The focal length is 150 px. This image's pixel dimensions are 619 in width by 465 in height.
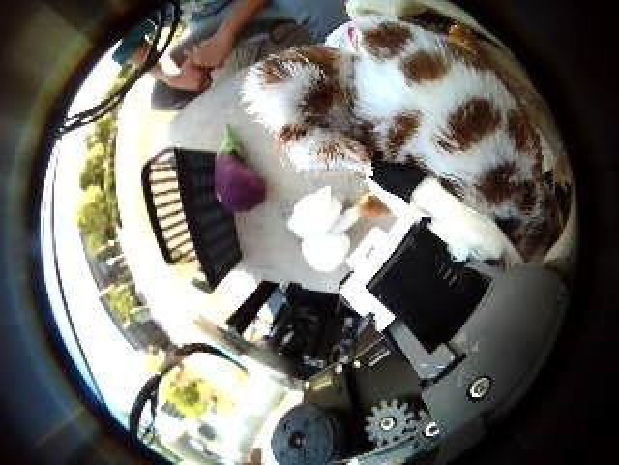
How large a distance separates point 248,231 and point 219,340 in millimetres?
336

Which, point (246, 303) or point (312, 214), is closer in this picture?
point (312, 214)

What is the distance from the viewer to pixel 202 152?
0.23 meters

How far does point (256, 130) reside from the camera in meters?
0.27

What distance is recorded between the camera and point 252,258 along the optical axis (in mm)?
402

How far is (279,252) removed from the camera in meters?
0.36

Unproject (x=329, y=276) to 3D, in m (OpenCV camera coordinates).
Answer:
(0.051, 0.114, 0.342)

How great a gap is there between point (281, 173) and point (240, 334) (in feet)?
1.42

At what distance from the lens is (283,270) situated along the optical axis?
14.99 inches

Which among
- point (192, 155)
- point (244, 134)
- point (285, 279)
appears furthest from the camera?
point (285, 279)

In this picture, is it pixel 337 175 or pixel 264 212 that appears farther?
pixel 264 212

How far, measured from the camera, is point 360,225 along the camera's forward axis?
274 mm

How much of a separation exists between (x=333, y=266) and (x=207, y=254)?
0.27 m

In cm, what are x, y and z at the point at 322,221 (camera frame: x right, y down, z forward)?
(2.1, -1.0, 22.6)

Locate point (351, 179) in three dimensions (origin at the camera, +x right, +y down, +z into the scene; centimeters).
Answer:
(7.6, -8.8, 24.9)

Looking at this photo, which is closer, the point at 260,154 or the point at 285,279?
the point at 260,154

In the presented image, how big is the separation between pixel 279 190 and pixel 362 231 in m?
0.19

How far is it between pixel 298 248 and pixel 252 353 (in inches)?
12.15

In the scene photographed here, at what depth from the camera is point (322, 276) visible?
0.35m

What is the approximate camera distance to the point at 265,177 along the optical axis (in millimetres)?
298

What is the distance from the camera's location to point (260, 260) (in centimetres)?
39.4

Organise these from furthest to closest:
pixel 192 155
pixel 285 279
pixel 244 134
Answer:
pixel 285 279
pixel 244 134
pixel 192 155

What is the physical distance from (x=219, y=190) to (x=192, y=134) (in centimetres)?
31.2
